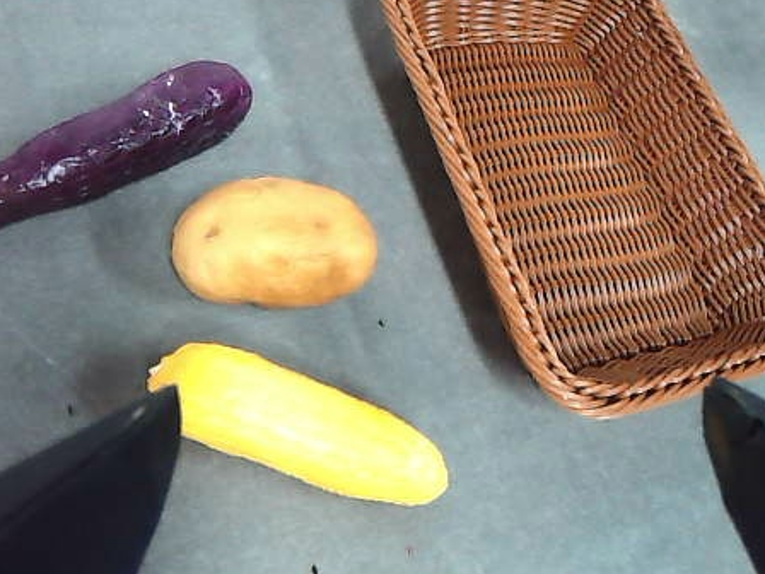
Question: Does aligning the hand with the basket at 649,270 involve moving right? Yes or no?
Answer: Yes

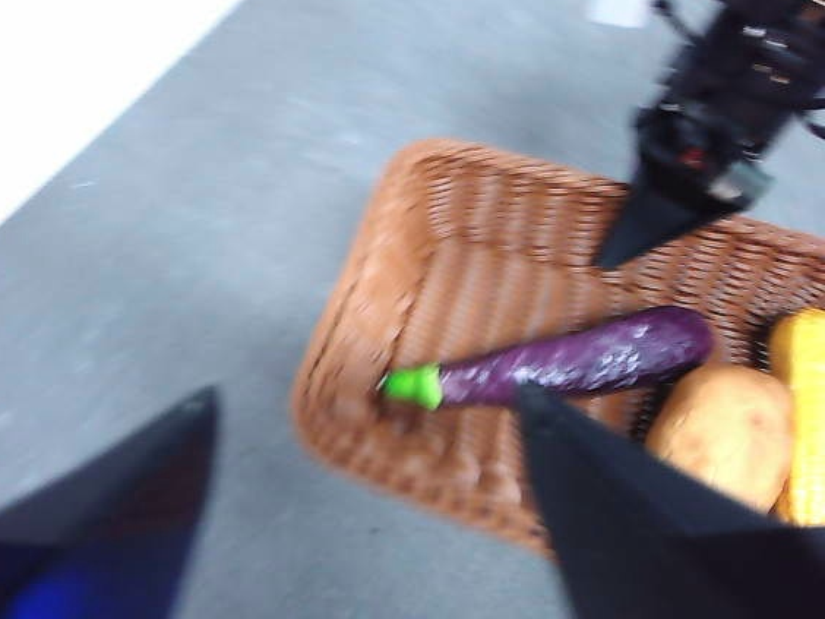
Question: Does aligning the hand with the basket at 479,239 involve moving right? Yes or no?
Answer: Yes

